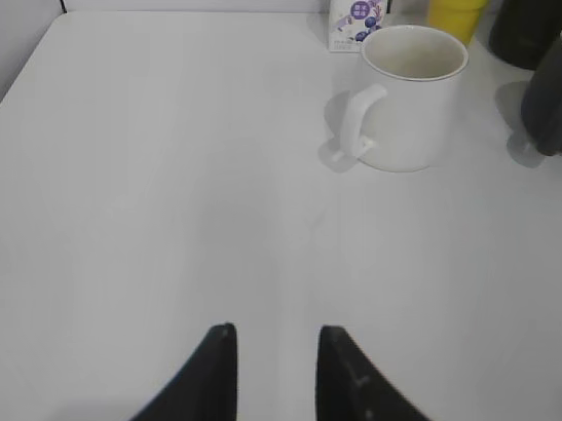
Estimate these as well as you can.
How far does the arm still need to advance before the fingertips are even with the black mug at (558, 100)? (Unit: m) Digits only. 0.311
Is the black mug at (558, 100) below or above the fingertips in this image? above
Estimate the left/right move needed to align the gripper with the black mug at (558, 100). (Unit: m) 0.225 to the right
